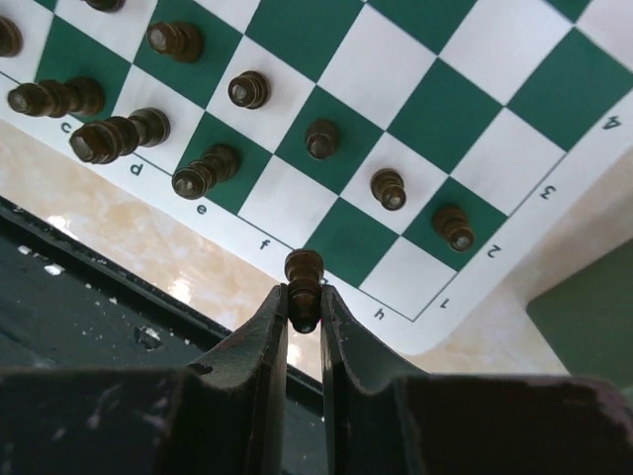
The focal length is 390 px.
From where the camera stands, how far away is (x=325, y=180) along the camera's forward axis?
187 millimetres

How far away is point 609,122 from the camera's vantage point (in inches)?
6.60

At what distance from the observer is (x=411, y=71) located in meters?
0.17

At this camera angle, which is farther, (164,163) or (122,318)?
(122,318)

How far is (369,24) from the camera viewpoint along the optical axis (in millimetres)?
160

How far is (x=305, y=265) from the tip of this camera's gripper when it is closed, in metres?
0.01

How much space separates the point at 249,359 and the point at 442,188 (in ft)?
0.45

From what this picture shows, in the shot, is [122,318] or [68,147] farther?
[122,318]

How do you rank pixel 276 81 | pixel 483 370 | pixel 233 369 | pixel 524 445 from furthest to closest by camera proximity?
pixel 483 370 > pixel 276 81 > pixel 233 369 > pixel 524 445

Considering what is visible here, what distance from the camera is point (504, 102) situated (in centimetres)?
16.7

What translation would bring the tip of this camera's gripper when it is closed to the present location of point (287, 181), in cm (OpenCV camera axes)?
(-1.0, -4.9, 3.9)

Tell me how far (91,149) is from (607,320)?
218 millimetres

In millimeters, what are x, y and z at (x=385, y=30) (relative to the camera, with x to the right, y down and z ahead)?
(29, -88, 160)

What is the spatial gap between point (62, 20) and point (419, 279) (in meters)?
0.20

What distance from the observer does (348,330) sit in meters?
0.10

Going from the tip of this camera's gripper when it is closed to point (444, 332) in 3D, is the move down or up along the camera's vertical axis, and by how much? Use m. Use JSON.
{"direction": "down", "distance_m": 0.031}

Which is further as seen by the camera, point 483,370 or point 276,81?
point 483,370

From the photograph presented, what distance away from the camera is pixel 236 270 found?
0.695 ft

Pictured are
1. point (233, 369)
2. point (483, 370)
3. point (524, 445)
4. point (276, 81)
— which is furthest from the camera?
point (483, 370)

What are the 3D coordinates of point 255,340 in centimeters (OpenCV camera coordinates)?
(-1.4, 2.3, 9.0)

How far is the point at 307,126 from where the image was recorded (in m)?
0.18

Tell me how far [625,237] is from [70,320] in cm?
30.7

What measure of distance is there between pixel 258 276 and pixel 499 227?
0.13 meters

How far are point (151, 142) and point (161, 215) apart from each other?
0.136 ft

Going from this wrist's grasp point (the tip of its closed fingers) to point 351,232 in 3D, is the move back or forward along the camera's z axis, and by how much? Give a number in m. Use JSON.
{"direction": "forward", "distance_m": 0.047}

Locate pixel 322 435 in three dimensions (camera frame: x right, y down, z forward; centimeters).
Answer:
(0.4, 12.9, 25.4)

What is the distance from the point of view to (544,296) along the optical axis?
0.661 feet
